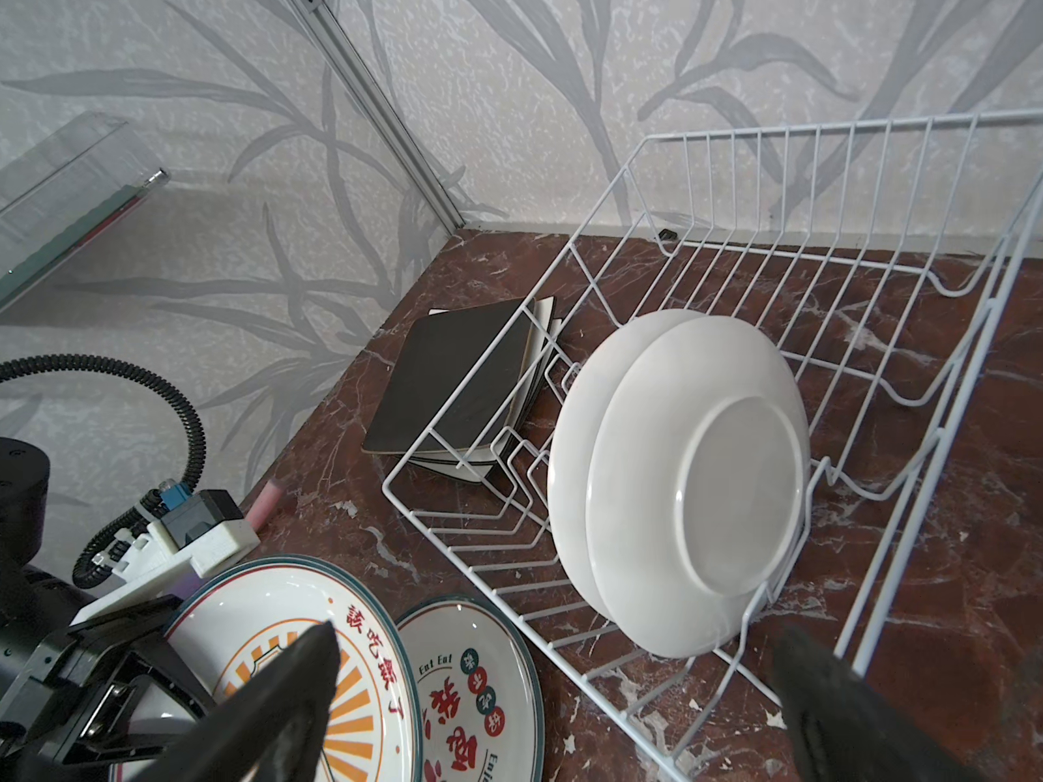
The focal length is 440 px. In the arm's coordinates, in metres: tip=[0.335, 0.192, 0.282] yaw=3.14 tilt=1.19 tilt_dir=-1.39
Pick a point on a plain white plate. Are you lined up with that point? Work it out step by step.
Plain white plate: pixel (702, 441)
Spot straight below the gripper: (721, 730)
Error right in the image: about 0.038 m, after correcting for the viewing angle (in raw pixels, the point is left of the landing spot)
Error up in the image: about 0.106 m
Image right, in the arm's axes = (cos(yaw), sin(yaw)) = (cos(3.14), sin(3.14)) = (-1.000, 0.002)
Image up, in the arm's axes = (-sin(yaw), cos(yaw)) = (-0.002, -1.000)
Move = error right * image right + error up * image up = 0.038 * (-1.000, 0.002) + 0.106 * (-0.002, -1.000) = (-0.038, -0.106) m
Target = tip + move = (0.335, 0.192) + (-0.038, -0.106) = (0.297, 0.086) m
Length of the move = sqrt((-0.038)^2 + (-0.106)^2) = 0.113 m
Lined up (within 0.02 m)? 0.113 >= 0.02, so no
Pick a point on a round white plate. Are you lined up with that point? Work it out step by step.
Round white plate: pixel (480, 702)
Spot straight below the gripper: (721, 730)
Error right in the image: about -0.183 m
Error up in the image: about 0.024 m
Image right, in the arm's axes = (cos(yaw), sin(yaw)) = (cos(3.14), sin(3.14)) = (-1.000, 0.002)
Image up, in the arm's axes = (-sin(yaw), cos(yaw)) = (-0.002, -1.000)
Move = error right * image right + error up * image up = -0.183 * (-1.000, 0.002) + 0.024 * (-0.002, -1.000) = (0.183, -0.024) m
Target = tip + move = (0.335, 0.192) + (0.183, -0.024) = (0.518, 0.168) m
Length of the move = sqrt(0.183^2 + (-0.024)^2) = 0.185 m
Lined up (within 0.02 m)? 0.185 >= 0.02, so no
